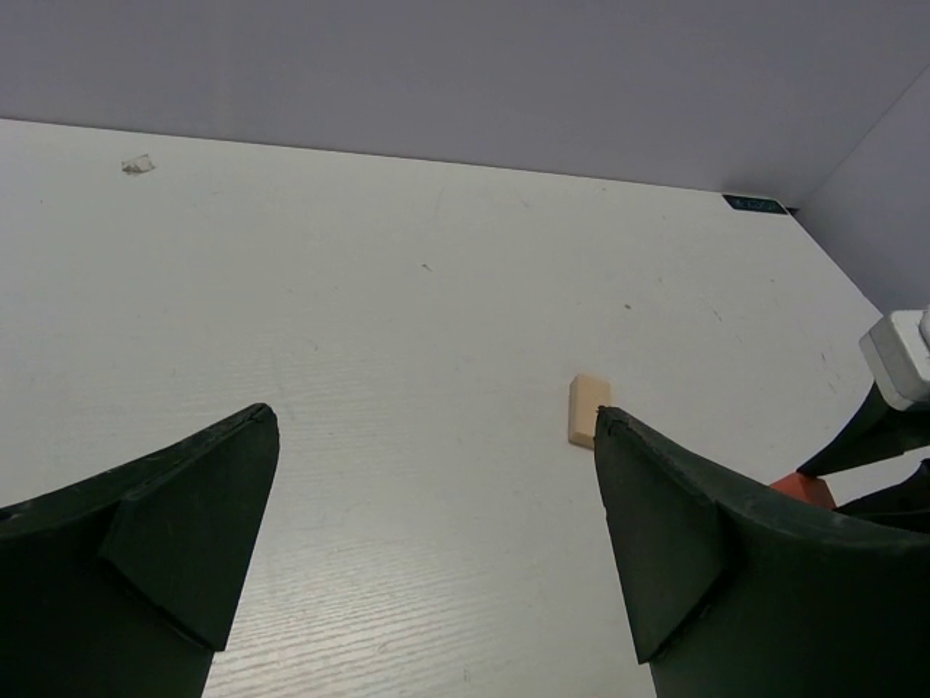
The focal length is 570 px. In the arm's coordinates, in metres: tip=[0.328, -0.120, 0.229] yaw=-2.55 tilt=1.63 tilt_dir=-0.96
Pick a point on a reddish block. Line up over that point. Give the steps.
Reddish block: pixel (815, 486)
Spot straight below the gripper: (324, 652)
Offset right in the picture ≈ 0.300 m
Offset up in the picture ≈ 0.106 m
Picture right, in the arm's axes = (cos(yaw), sin(yaw)) = (cos(-2.55), sin(-2.55)) = (-0.830, -0.558)
Picture up, in the arm's axes = (-sin(yaw), cos(yaw)) = (0.558, -0.830)
Move = offset right × picture right + offset up × picture up = 0.300 × (-0.830, -0.558) + 0.106 × (0.558, -0.830) = (-0.190, -0.255) m
Target = tip + move = (0.328, -0.120) + (-0.190, -0.255) = (0.138, -0.375) m
Distance to move = √((-0.190)² + (-0.255)²) = 0.318 m
Lined up before the move (within 0.02 m)? 0.318 ≥ 0.02, so no
